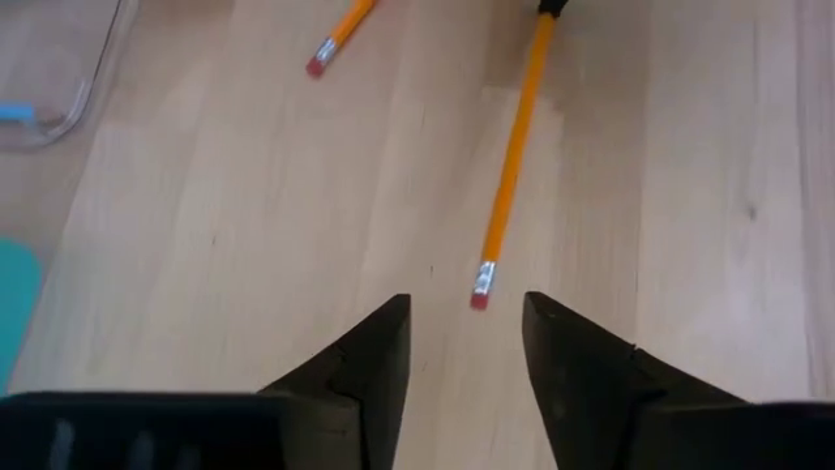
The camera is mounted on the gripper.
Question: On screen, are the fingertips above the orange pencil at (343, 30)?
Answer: no

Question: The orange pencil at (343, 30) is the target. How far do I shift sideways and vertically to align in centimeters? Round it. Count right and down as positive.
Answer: -5, -8

